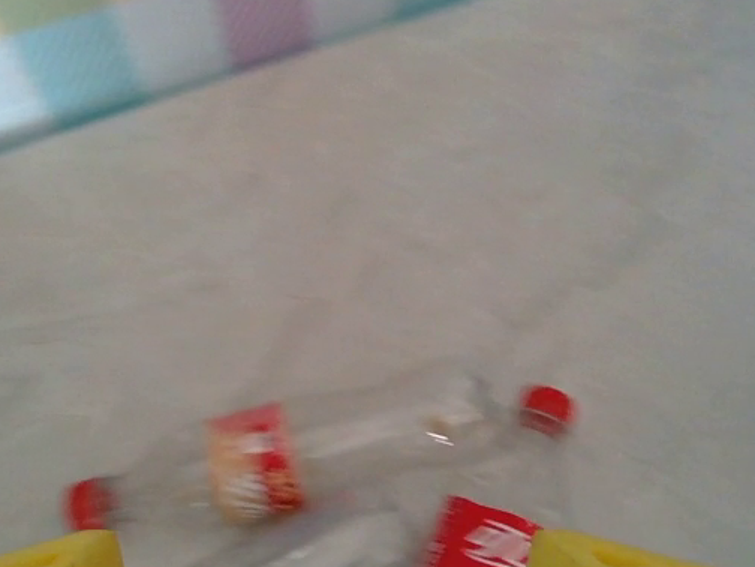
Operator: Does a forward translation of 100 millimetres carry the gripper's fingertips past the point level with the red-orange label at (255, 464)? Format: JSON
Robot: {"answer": false}
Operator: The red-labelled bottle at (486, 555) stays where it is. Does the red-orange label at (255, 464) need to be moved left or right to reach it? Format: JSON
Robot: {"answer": "right"}
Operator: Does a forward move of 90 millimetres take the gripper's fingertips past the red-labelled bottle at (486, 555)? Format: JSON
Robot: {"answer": false}
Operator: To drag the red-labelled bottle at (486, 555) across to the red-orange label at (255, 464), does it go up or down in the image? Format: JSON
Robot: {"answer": "up"}
